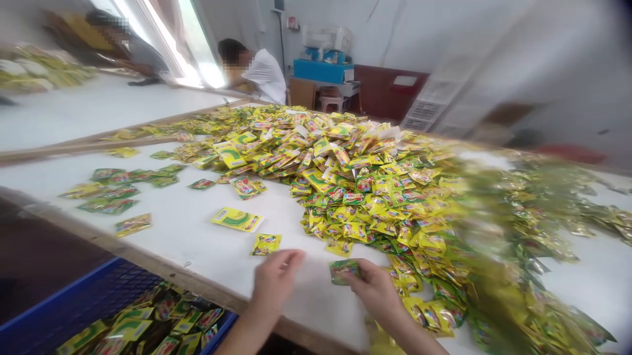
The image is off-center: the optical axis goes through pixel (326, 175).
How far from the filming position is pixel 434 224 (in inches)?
15.12

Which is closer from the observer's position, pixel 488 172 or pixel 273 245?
pixel 273 245

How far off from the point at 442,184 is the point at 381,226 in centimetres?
24.3

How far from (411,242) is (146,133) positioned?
119.7 centimetres

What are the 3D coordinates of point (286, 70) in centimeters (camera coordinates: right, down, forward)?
(-77.2, -268.1, 301.6)

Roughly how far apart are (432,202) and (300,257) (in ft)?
1.189

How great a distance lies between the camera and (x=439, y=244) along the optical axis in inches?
14.00

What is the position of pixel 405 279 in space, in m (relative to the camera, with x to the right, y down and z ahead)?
(0.172, 0.305, 0.336)

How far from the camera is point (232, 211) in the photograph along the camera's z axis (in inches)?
16.55

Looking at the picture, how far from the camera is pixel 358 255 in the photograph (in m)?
0.378

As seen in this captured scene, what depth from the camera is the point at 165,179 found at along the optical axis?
513 mm

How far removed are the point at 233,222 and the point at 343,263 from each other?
0.297m

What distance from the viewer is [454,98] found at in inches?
79.22

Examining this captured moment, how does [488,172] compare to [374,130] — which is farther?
[488,172]

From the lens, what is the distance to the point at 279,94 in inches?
63.76

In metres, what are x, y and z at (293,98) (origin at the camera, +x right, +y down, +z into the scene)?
(-0.575, -1.794, 2.763)

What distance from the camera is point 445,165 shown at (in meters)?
0.502

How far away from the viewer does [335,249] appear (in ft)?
1.267

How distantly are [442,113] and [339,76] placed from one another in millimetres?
1689

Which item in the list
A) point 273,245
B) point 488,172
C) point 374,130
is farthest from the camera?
point 488,172

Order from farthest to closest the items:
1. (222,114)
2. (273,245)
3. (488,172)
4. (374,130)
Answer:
(222,114) → (488,172) → (374,130) → (273,245)

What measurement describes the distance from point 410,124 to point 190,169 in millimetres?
2899

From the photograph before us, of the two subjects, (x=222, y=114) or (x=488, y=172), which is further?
(x=222, y=114)
